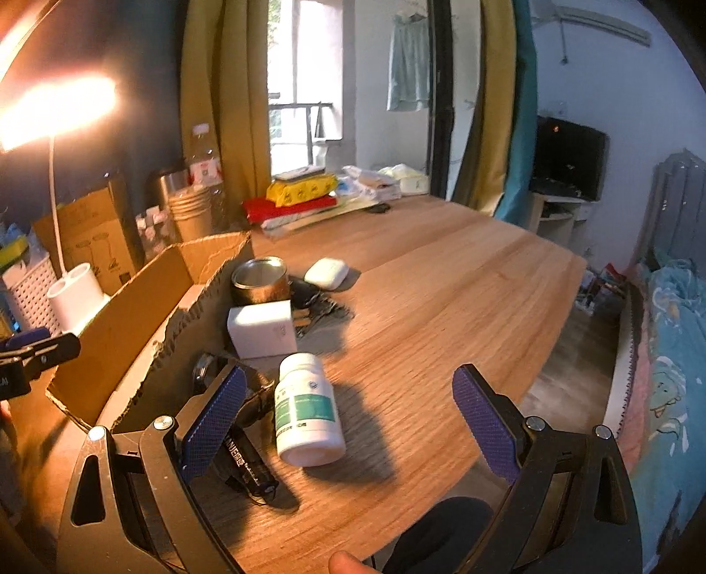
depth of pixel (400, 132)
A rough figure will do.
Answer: 230 centimetres
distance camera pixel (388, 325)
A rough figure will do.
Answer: 28 centimetres
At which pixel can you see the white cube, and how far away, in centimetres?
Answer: (263, 329), 22 centimetres
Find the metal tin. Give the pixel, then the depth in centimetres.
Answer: (260, 281), 24 centimetres
